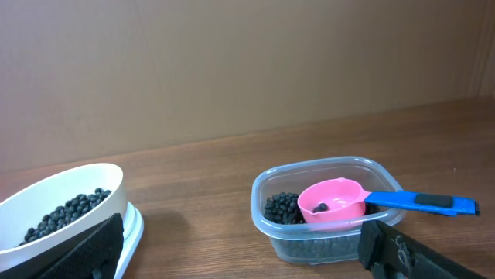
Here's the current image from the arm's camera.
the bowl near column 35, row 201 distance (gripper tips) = 40.3 centimetres
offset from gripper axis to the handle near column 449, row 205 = right by 16.9 centimetres and down by 6.4 centimetres
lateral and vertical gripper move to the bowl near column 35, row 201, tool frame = left by 30.3 centimetres and down by 15.8 centimetres
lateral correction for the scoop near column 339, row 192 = right by 11.6 centimetres
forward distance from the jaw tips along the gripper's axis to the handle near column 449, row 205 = 9.4 centimetres
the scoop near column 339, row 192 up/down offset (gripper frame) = down by 11.9 centimetres
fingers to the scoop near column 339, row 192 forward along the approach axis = 18.5 centimetres
